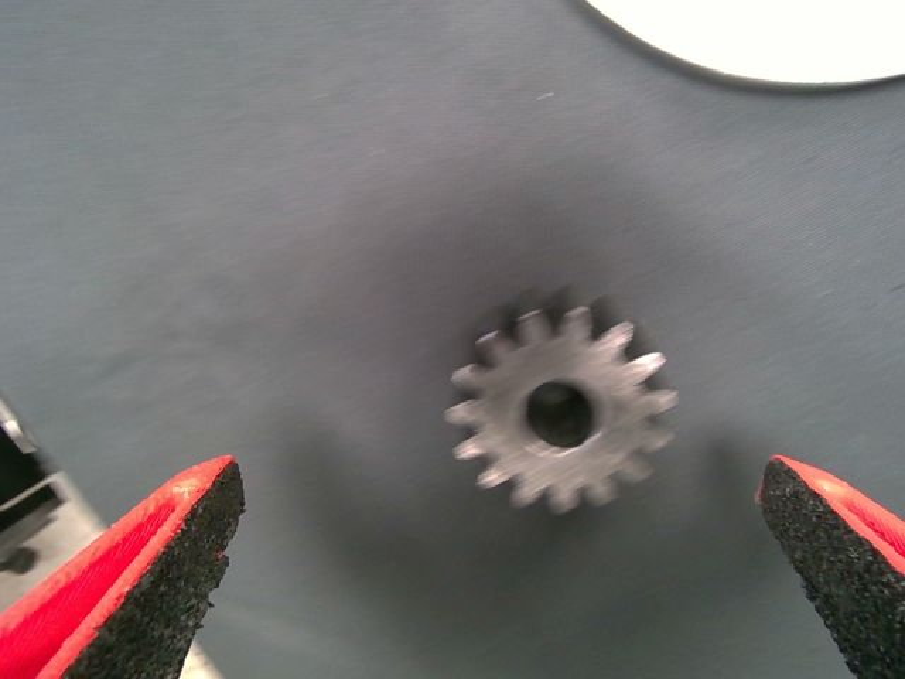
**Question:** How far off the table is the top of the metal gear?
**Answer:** 0.02 m

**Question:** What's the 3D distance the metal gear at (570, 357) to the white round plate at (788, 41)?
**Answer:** 0.07 m

